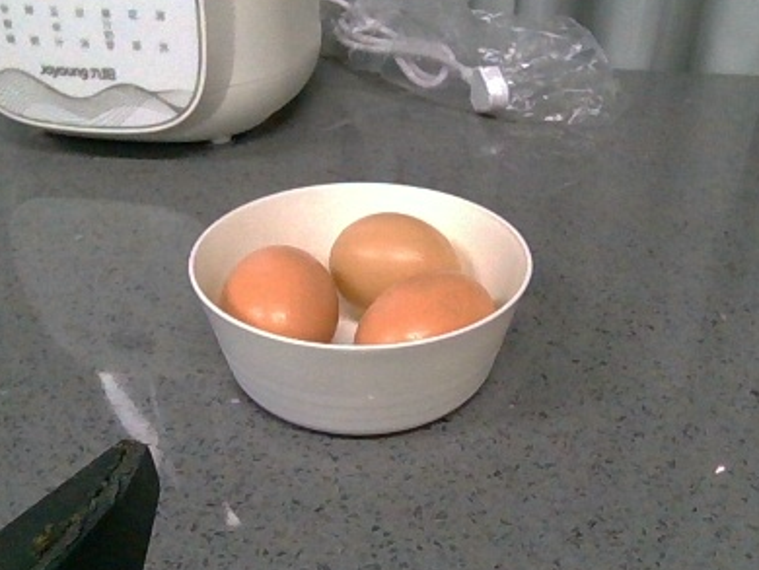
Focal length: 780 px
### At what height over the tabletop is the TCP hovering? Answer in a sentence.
To bring its tips level with the tabletop, the hand must descend 4.2 inches.

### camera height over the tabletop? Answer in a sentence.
The camera is 6.9 inches above the tabletop.

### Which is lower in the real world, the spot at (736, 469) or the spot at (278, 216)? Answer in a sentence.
Of the spot at (736, 469) and the spot at (278, 216), the spot at (736, 469) is lower.

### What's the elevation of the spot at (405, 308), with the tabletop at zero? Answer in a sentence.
The spot at (405, 308) is 1.7 inches above the tabletop.

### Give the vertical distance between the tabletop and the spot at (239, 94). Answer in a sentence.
The spot at (239, 94) is 1.5 inches above the tabletop.

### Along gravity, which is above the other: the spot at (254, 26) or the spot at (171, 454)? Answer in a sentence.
The one that's higher is the spot at (254, 26).

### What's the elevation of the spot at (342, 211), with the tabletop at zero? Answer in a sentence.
Measured up from the tabletop, the spot at (342, 211) is at 1.6 inches.

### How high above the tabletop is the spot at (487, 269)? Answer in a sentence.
Measured up from the tabletop, the spot at (487, 269) is at 1.3 inches.

